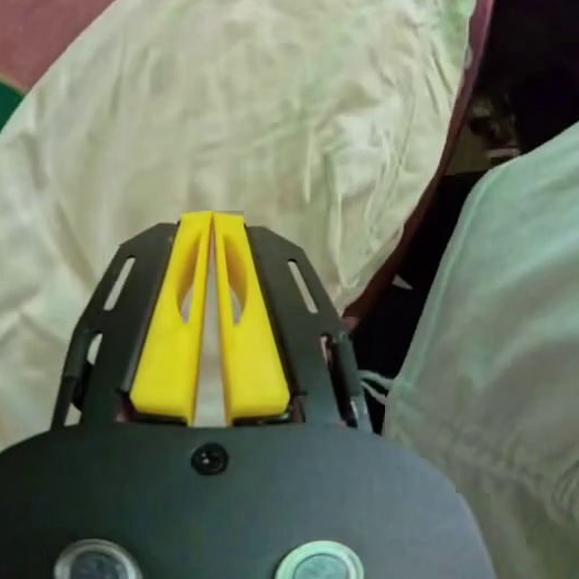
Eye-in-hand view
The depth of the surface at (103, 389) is 6 cm.
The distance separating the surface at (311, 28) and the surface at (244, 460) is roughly 28 cm.
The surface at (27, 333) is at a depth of 18 cm.
